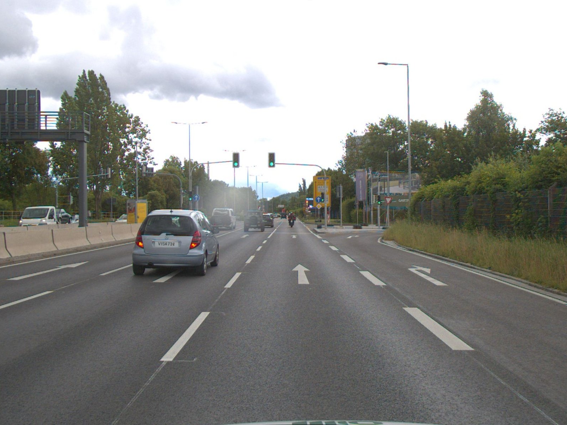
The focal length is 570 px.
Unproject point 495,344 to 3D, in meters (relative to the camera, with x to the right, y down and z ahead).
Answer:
(2.56, 1.52, 6.81)

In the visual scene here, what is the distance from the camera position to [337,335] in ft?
23.9

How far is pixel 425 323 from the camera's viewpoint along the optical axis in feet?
26.3

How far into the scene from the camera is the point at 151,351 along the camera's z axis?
6.60 meters

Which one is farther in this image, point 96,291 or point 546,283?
point 546,283

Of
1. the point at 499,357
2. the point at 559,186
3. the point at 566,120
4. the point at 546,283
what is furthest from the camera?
the point at 566,120

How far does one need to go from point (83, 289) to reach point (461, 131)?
70.3 m

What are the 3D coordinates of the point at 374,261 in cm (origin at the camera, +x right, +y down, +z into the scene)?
(306, 155, 1903)

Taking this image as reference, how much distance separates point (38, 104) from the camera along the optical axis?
33904 millimetres

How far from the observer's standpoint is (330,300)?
10372mm

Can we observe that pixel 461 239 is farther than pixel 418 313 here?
Yes

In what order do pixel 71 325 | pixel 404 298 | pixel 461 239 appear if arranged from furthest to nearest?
1. pixel 461 239
2. pixel 404 298
3. pixel 71 325

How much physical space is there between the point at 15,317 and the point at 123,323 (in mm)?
1672

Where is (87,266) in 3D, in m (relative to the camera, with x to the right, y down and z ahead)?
(-5.54, 1.46, 16.48)

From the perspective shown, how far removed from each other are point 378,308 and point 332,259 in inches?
412

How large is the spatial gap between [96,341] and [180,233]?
643 centimetres

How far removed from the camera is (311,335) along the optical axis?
7351 millimetres

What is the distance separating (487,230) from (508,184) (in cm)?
359

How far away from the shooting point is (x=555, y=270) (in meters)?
13.2

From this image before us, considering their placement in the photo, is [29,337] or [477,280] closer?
[29,337]

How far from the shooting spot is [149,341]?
6876mm

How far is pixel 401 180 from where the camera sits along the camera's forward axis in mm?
77851

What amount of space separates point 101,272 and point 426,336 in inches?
395
